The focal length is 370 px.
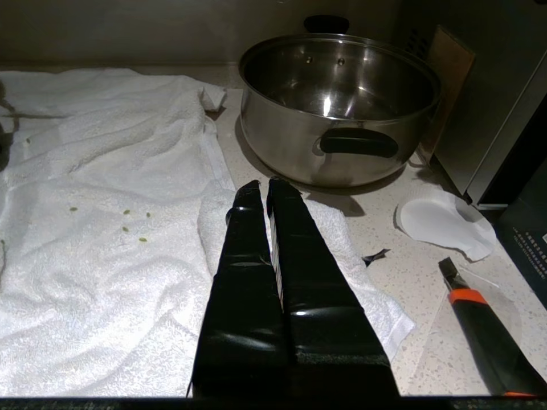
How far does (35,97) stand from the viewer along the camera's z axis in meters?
0.548

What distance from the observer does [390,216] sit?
42.3 centimetres

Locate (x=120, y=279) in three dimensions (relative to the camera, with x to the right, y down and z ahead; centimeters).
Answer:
(-14.4, 7.0, 33.8)

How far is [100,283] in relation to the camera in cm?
33.3

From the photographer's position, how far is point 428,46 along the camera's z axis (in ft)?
1.641

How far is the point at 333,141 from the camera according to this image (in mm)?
345

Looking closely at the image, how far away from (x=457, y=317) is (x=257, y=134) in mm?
277

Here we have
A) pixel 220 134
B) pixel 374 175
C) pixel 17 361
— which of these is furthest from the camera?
pixel 220 134

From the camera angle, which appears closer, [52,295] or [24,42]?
[52,295]

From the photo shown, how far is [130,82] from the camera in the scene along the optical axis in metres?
0.556

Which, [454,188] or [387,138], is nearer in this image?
[387,138]

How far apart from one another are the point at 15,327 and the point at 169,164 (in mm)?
236

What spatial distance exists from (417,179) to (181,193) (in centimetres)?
29.3

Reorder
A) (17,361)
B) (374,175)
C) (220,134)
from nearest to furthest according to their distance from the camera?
(17,361), (374,175), (220,134)

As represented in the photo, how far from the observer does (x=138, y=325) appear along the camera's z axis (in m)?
0.308

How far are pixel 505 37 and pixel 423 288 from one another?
24.4 cm

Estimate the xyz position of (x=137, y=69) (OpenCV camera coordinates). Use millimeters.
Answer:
(-237, -235, 624)

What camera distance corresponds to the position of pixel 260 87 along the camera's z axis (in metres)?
0.506

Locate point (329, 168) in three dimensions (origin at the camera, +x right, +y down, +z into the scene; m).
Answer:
(0.062, -0.040, 0.416)

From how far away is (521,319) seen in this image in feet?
1.151

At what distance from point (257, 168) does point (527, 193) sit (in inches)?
11.14

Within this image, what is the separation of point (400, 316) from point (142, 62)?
0.582 metres
